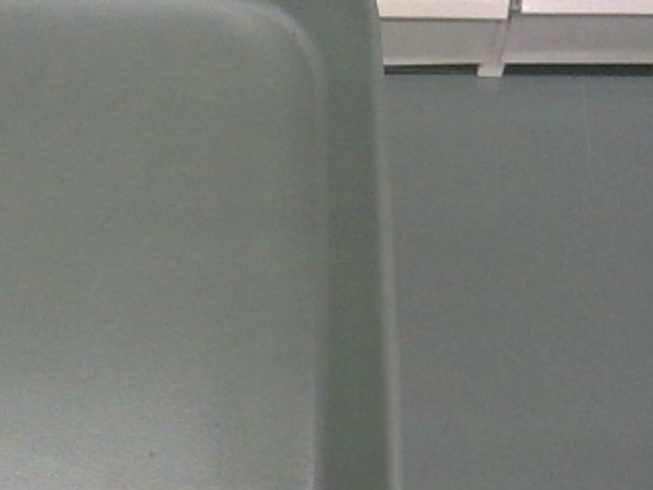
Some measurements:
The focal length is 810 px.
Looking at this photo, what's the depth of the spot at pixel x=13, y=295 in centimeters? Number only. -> 11.9
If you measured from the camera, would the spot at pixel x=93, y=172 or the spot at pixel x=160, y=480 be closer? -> spot at pixel x=160, y=480
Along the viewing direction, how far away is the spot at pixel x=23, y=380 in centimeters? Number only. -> 11.0
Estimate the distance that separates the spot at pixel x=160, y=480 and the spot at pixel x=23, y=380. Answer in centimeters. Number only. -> 2.5
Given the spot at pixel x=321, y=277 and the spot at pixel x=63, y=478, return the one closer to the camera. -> spot at pixel x=63, y=478
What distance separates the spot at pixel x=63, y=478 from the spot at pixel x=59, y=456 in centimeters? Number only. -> 0.3
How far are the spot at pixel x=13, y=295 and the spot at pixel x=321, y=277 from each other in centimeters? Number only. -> 4.7
